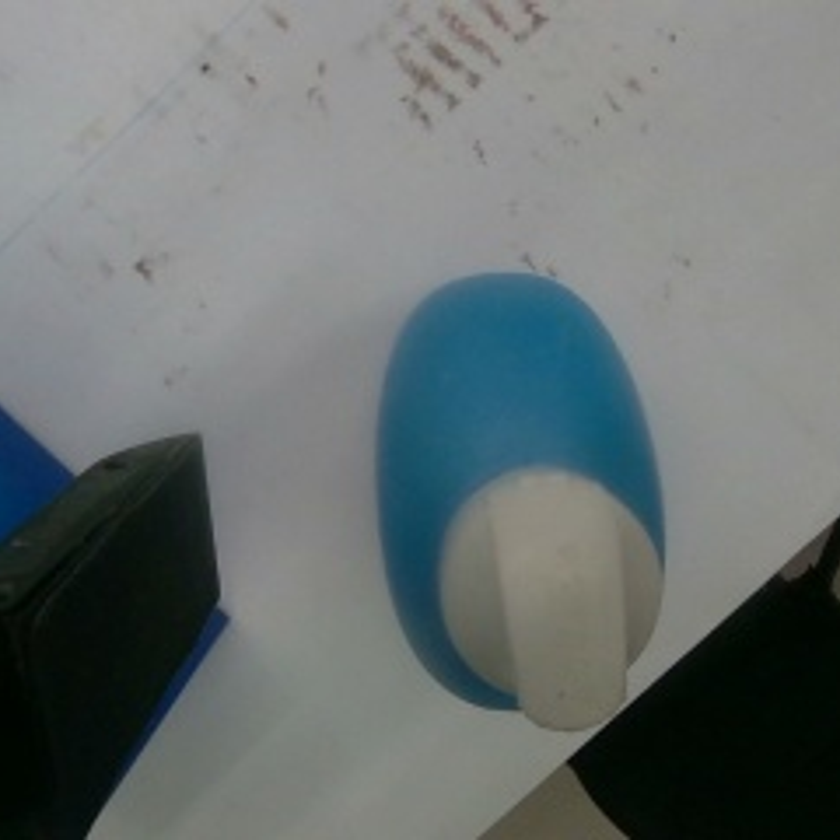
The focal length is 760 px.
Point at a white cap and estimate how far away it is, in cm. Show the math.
Position in the image: (554, 572)
Edge pixels: (459, 511), (632, 659)
Span in the image = sqrt((632 - 459)^2 + (659 - 511)^2) = 228 px
Physical span: about 3.2 cm
Depth = focal length * physical span / span in the image = 760 * 3.2 / 228 = 10.7 cm
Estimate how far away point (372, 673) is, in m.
0.306
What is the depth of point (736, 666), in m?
0.435
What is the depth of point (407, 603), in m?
0.132
